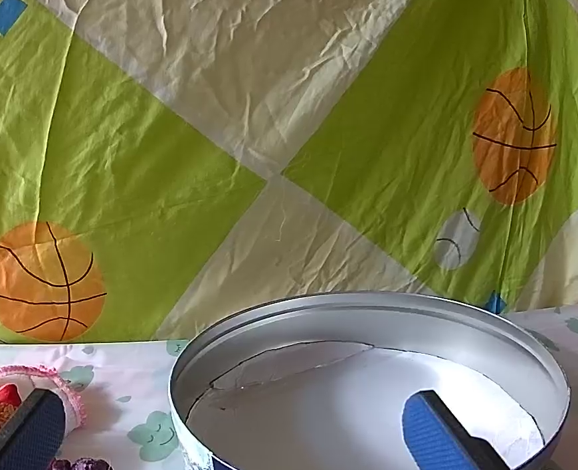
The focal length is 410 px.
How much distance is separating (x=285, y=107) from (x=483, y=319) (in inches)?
10.27

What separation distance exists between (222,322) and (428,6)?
0.382m

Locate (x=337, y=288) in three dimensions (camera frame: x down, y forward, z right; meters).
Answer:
(0.058, 0.446, 0.054)

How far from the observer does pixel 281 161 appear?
1.273ft

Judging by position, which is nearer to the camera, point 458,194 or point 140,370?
point 140,370

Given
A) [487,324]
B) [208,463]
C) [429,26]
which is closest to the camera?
[208,463]

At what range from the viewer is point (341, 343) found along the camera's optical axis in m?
0.393

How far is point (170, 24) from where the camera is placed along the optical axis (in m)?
0.334

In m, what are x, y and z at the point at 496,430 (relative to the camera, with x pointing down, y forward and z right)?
(0.138, 0.250, 0.160)

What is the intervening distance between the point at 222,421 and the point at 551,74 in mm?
540

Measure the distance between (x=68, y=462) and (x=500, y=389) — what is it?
0.337 metres

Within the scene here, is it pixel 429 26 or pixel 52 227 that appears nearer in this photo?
pixel 52 227

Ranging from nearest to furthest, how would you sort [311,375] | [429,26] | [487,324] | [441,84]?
1. [487,324]
2. [311,375]
3. [429,26]
4. [441,84]

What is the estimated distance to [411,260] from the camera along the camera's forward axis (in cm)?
44.6

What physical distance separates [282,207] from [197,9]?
8.39 inches

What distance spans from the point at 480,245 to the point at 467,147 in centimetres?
11.5

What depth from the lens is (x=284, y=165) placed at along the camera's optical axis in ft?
1.281

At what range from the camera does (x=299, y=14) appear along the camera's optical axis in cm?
35.6

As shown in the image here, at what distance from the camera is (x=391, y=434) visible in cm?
26.3

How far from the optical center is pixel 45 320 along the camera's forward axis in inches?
15.32

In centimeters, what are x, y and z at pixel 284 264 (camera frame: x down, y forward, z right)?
(3.1, 43.1, -0.5)

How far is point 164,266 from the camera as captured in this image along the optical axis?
15.73 inches

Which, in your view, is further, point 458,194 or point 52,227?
point 458,194
